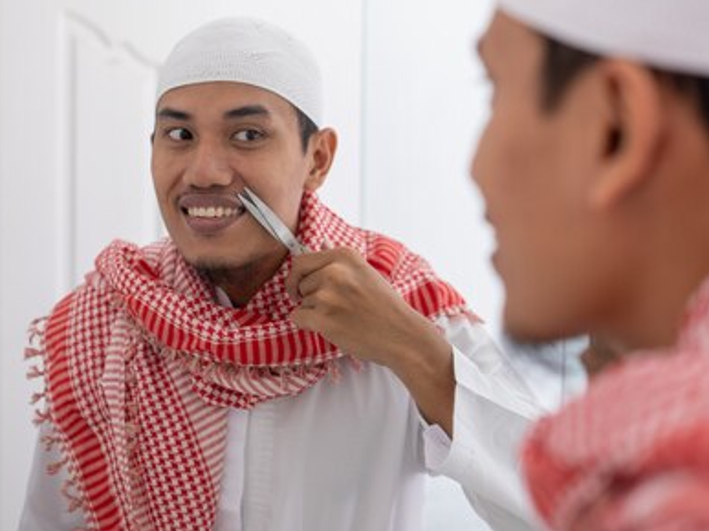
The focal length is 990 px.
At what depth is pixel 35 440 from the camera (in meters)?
0.99

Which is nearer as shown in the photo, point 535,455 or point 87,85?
point 535,455

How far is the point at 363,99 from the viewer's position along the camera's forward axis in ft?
3.36

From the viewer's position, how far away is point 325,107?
39.7 inches

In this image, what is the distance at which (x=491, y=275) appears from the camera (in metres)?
1.06

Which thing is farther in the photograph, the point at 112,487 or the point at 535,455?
the point at 112,487

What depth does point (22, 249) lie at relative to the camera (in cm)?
98

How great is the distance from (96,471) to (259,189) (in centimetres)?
31

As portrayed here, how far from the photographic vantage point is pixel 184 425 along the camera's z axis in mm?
945

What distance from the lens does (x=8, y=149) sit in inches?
38.2

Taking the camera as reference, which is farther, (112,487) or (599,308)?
(112,487)

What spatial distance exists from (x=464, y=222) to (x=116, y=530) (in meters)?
0.46

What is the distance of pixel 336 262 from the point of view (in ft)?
2.92

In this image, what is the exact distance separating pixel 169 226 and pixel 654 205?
0.64 meters

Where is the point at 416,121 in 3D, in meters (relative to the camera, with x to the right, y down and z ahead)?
(0.07, -0.15, 1.05)

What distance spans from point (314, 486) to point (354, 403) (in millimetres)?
86

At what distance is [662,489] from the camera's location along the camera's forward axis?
31 centimetres

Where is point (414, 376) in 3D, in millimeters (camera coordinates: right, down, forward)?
(55, 100, 900)

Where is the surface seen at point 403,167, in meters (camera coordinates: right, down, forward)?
(0.05, -0.10, 1.05)

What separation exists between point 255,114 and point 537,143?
0.55 meters

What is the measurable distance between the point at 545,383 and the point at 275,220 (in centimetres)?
36
